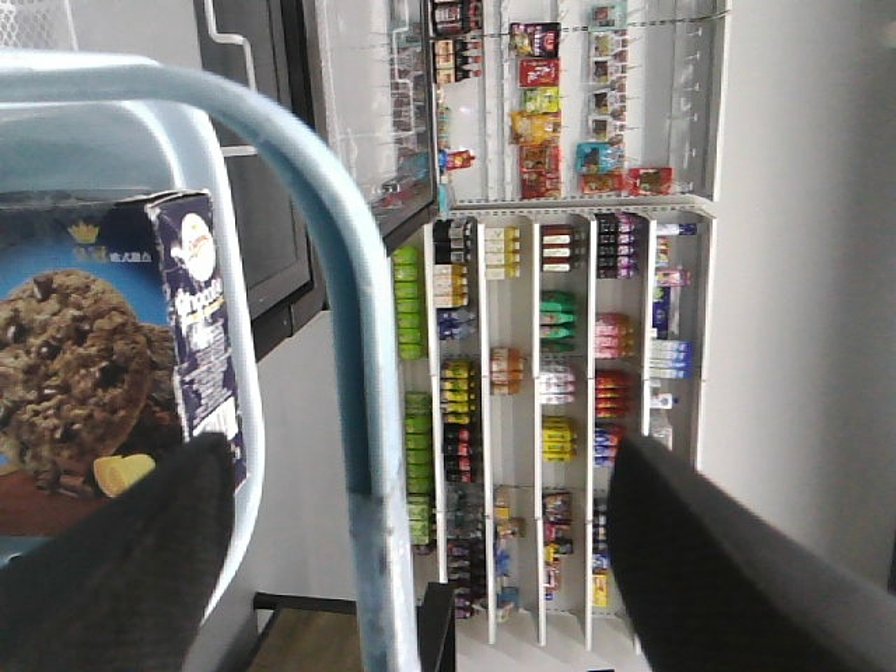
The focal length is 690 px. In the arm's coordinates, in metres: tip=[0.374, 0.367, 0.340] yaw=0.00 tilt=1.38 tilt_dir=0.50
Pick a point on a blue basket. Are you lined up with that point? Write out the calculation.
Blue basket: at (336, 210)
Spot straight below the gripper: (380, 476)
Error right in the image: about -0.013 m
Error up in the image: about 0.045 m
Image right, in the arm's axes = (cos(yaw), sin(yaw)) = (cos(0.00), sin(0.00)) = (1.000, 0.000)
Image up, in the arm's axes = (-sin(yaw), cos(yaw)) = (0.000, 1.000)
Move = error right * image right + error up * image up = -0.013 * (1.000, 0.000) + 0.045 * (0.000, 1.000) = (-0.013, 0.045) m
Goal = tip + move = (0.374, 0.367) + (-0.013, 0.045) = (0.361, 0.412) m
Length of the move = sqrt((-0.013)^2 + 0.045^2) = 0.047 m
Lined up (within 0.02 m)? 0.047 >= 0.02, so no
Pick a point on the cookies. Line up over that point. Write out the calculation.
Cookies: at (86, 352)
Spot straight below the gripper: (380, 476)
Error right in the image: about 0.094 m (as if seen from straight overhead; perspective puts the point's pixel left of the landing spot)
Error up in the image: about 0.026 m
Image right, in the arm's axes = (cos(yaw), sin(yaw)) = (cos(0.00), sin(0.00)) = (1.000, 0.000)
Image up, in the arm's axes = (-sin(yaw), cos(yaw)) = (0.000, 1.000)
Move = error right * image right + error up * image up = 0.094 * (1.000, 0.000) + 0.026 * (0.000, 1.000) = (0.094, 0.026) m
Goal = tip + move = (0.374, 0.367) + (0.094, 0.026) = (0.468, 0.393) m
Length of the move = sqrt(0.094^2 + 0.026^2) = 0.098 m
Lined up to begin with (within 0.02 m)? 0.098 >= 0.02, so no
